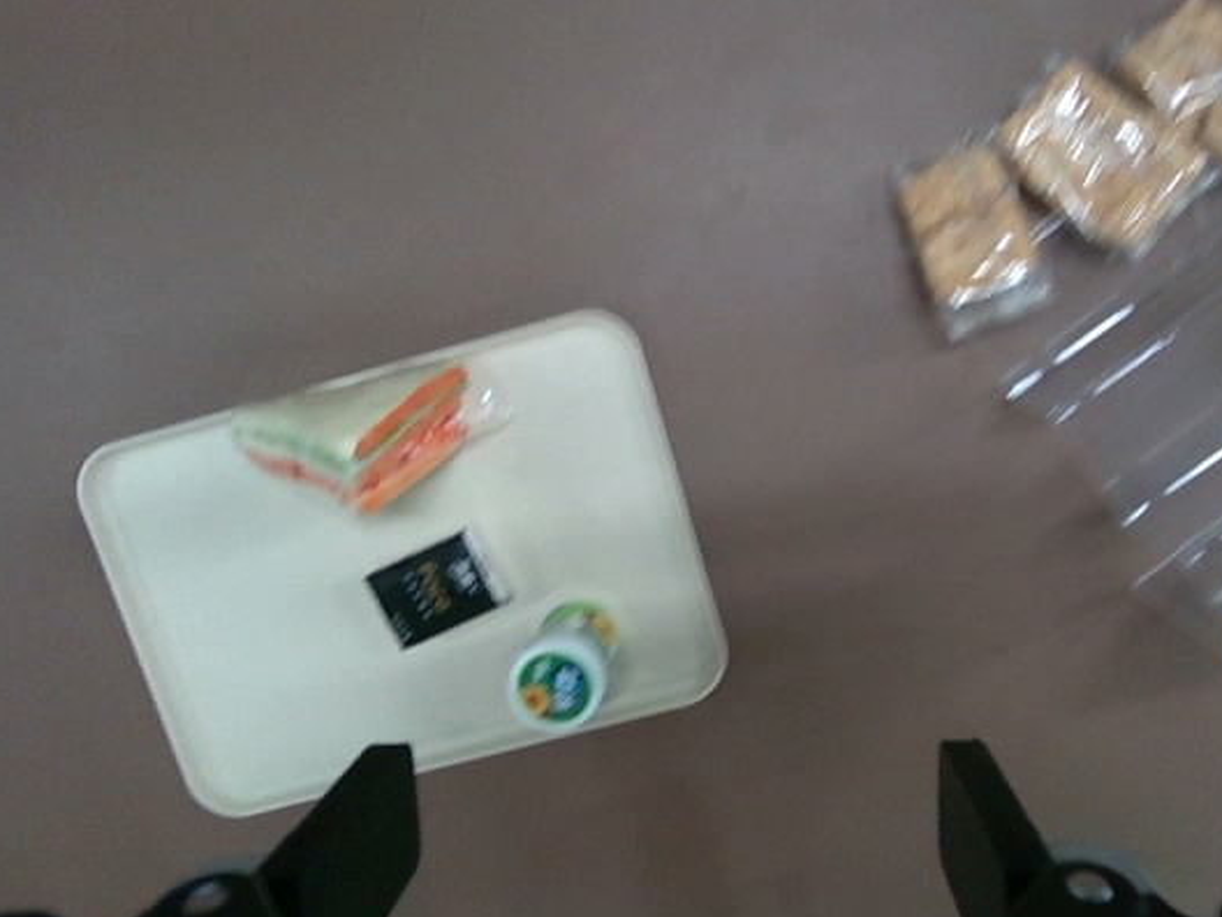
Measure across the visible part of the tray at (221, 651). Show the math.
Actual size ≈ 38.7 cm
Opposite edges: (135, 649), (681, 494)
Size in pixels = √((681 − 135)² + (649 − 494)²) = 568 px
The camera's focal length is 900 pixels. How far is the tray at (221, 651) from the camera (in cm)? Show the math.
Depth = focal length × actual size / size in pixels = 900 × 38.7 / 568 = 61.3 cm
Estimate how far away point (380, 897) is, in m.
0.126
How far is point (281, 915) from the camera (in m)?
0.102
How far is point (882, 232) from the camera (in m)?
0.561
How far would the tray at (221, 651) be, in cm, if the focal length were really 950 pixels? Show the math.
Depth = focal length × actual size / size in pixels = 950 × 38.7 / 568 = 64.7 cm
